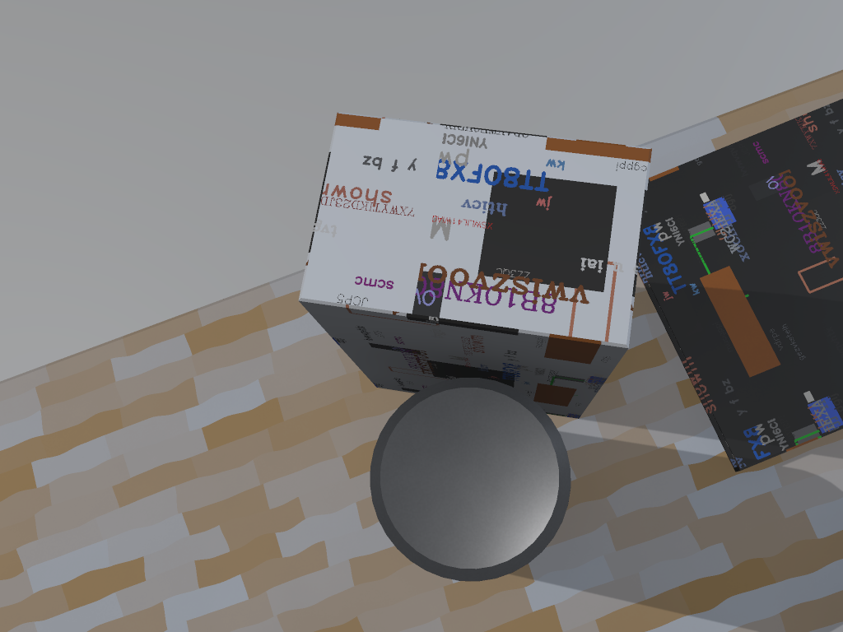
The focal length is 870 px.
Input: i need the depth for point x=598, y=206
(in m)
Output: 0.253 m
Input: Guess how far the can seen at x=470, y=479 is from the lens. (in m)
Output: 0.280 m
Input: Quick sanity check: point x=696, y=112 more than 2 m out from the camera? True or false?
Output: false
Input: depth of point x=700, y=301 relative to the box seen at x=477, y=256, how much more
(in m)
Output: 0.148 m
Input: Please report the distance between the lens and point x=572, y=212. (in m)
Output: 0.253 m
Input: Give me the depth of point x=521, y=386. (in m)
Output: 0.338 m
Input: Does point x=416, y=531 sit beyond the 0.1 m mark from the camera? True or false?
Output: true
